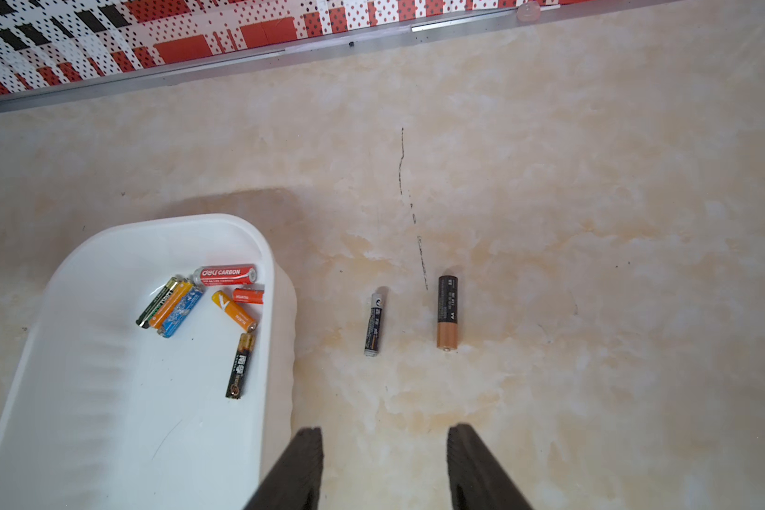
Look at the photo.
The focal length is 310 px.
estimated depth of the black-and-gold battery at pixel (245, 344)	0.238 metres
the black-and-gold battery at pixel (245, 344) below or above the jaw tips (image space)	above
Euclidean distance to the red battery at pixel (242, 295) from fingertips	0.191 metres
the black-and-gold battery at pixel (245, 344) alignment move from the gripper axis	left 0.104 metres, down 0.063 metres
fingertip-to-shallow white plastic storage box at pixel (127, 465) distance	0.239 metres
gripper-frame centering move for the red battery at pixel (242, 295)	left 0.111 metres, down 0.037 metres
